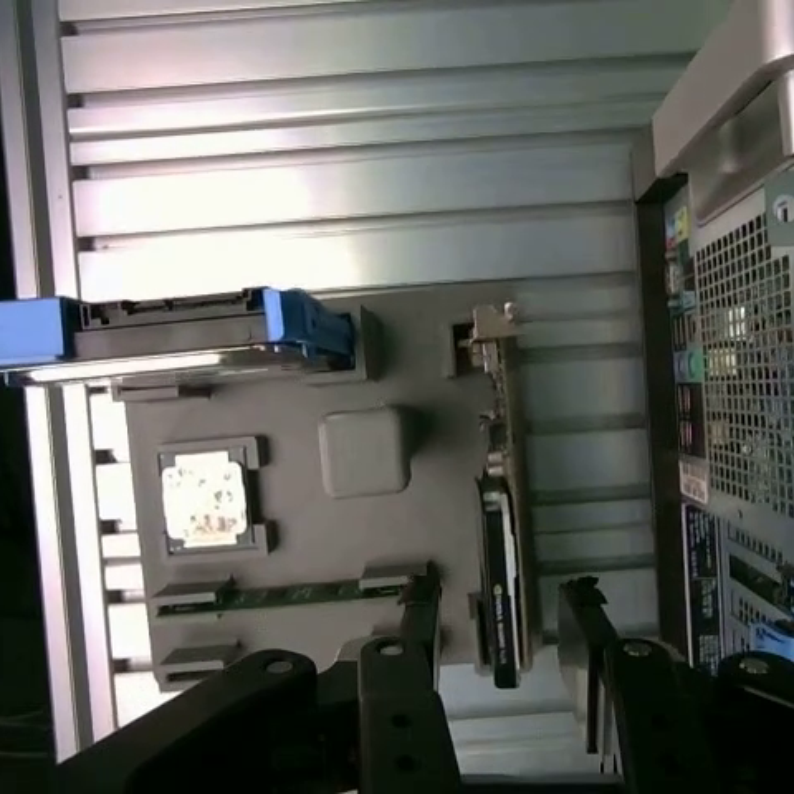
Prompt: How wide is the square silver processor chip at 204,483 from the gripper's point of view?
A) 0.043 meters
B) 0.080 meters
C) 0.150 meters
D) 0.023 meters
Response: A) 0.043 meters

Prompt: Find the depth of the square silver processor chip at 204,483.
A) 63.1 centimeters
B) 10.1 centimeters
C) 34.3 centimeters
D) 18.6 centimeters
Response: C) 34.3 centimeters

